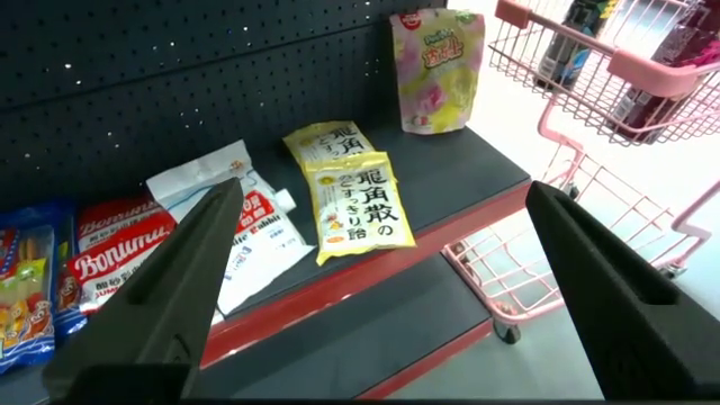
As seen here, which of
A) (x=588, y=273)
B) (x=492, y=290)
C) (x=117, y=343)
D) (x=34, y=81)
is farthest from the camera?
(x=492, y=290)

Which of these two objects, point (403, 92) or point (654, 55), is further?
point (403, 92)

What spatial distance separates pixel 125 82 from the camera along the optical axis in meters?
0.47

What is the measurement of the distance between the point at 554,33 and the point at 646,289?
1.949ft

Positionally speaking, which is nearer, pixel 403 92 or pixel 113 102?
pixel 113 102

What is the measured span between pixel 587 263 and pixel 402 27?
0.57 m

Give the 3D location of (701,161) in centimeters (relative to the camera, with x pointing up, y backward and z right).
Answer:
(20.4, -151.8, 142.0)

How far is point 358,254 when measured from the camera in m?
0.48

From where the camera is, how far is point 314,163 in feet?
1.92

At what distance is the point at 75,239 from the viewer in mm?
496

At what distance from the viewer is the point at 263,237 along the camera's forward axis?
46.8cm

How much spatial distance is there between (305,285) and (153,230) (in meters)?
0.20

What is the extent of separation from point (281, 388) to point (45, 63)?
652 mm

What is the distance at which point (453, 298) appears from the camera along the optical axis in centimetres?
88.0

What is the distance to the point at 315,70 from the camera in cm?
59.5

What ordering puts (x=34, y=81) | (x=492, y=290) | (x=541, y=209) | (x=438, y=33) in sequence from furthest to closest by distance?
(x=492, y=290)
(x=438, y=33)
(x=34, y=81)
(x=541, y=209)

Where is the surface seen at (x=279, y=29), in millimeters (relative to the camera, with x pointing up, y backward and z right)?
(260, -526, -115)

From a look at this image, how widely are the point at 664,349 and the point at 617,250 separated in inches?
1.17

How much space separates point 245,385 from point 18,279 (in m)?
0.45

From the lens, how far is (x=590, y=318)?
0.303 ft

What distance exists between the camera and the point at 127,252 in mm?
434

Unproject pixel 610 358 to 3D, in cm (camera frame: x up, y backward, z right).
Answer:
(-3.5, -8.5, 5.8)

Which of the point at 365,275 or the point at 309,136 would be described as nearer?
the point at 365,275
